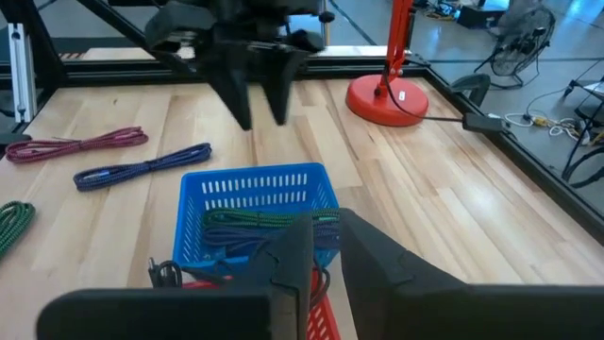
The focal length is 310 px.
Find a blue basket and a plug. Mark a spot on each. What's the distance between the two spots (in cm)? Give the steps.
Blue basket: pixel (290, 189), depth: about 35.9 cm
Plug: pixel (481, 124), depth: about 48.3 cm
Gap across the image: about 31.6 cm
Depth gap = 48.3 - 35.9 = 12.4 cm
Distance = sqrt(gap across the image^2 + depth gap^2) = sqrt(31.6^2 + 12.4^2) = 33.9 cm
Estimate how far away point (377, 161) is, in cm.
44.9
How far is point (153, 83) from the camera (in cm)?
57.2
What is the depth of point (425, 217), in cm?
37.3
